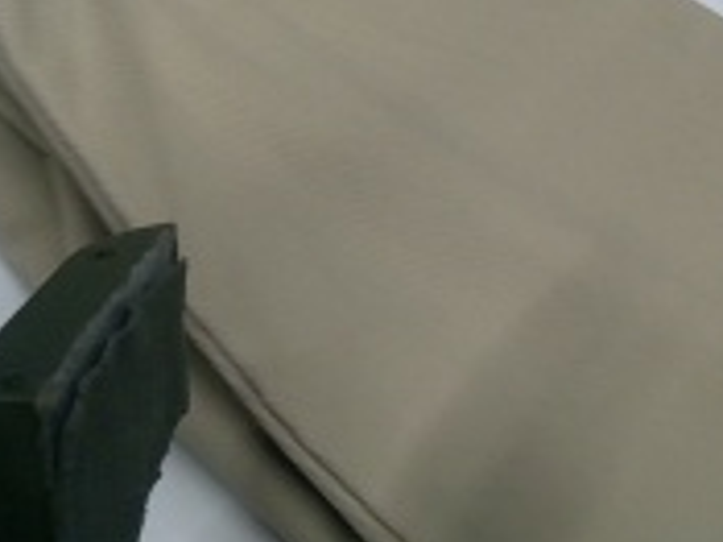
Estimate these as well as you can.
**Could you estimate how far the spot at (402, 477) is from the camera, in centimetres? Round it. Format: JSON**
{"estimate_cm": 13}

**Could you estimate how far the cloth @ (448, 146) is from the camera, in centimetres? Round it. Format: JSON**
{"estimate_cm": 17}

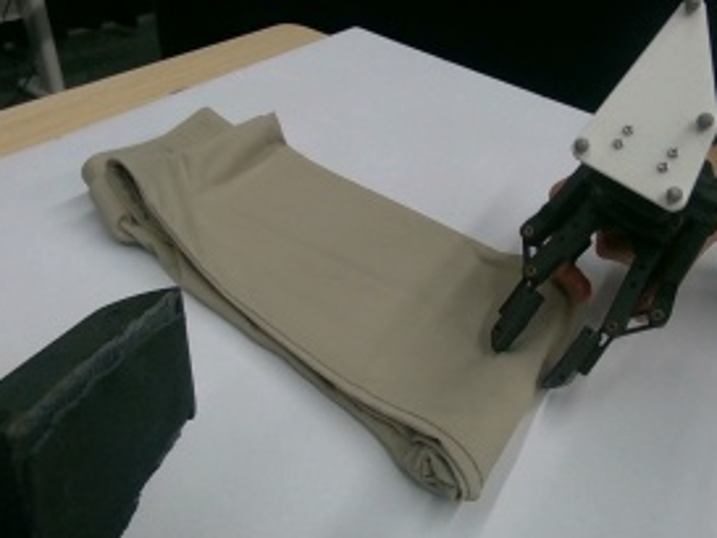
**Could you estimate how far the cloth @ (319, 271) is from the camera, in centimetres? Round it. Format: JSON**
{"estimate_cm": 35}

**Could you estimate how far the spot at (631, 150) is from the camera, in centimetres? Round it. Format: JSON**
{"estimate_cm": 24}

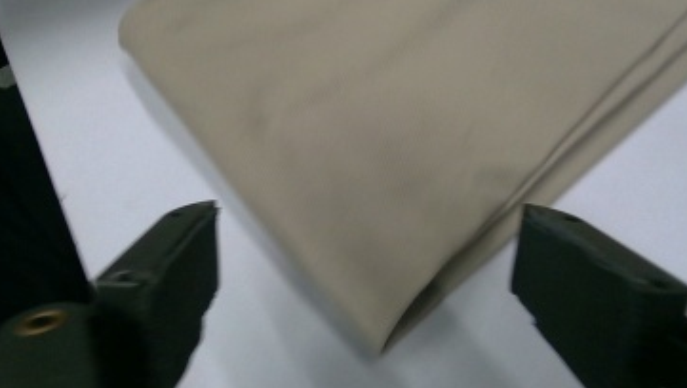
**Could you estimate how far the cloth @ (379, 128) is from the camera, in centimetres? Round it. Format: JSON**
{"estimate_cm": 16}

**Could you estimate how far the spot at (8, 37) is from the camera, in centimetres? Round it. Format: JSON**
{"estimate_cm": 23}

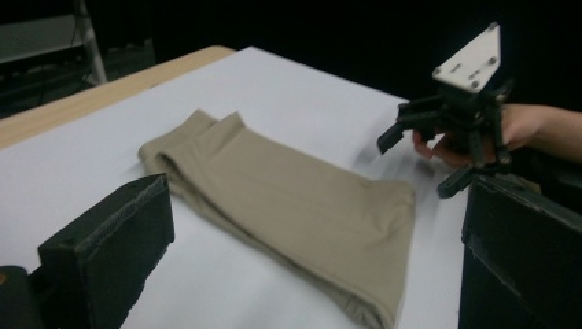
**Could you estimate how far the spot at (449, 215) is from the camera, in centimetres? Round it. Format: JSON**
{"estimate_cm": 36}

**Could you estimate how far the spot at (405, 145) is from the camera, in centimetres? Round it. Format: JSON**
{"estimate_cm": 46}

